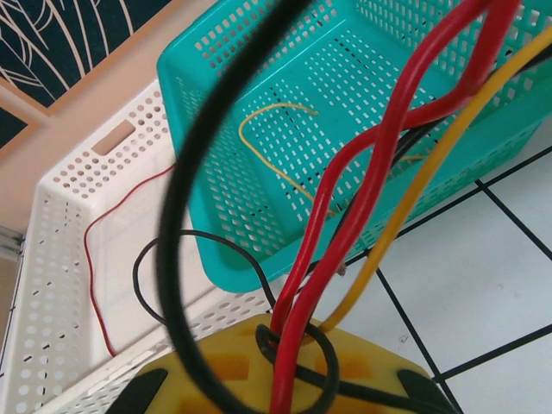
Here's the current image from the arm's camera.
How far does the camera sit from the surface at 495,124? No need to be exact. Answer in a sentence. The distance between the lens and the surface at 495,124 is 0.16m.
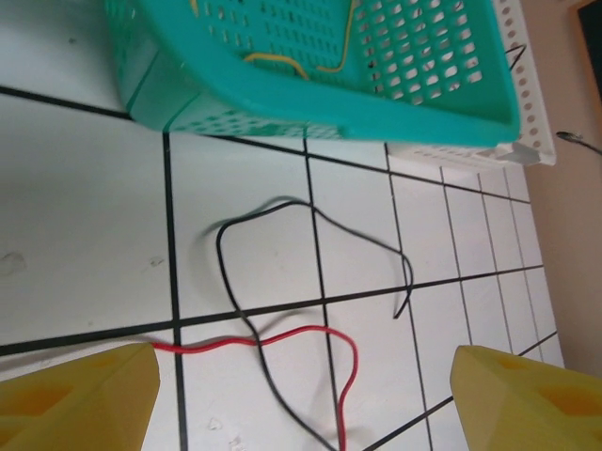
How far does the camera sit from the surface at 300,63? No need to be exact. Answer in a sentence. The distance between the lens and the surface at 300,63 is 0.27m.
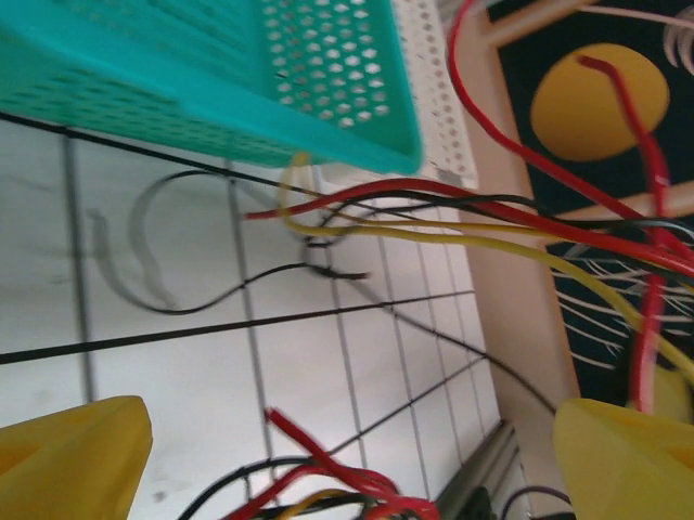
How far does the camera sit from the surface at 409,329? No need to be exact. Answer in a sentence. The distance between the lens and the surface at 409,329 is 0.46m.
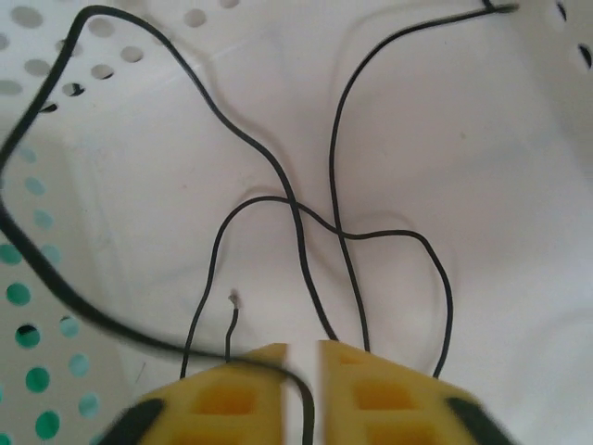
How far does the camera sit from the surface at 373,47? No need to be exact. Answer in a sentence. The distance between the lens and the surface at 373,47 is 0.14m.
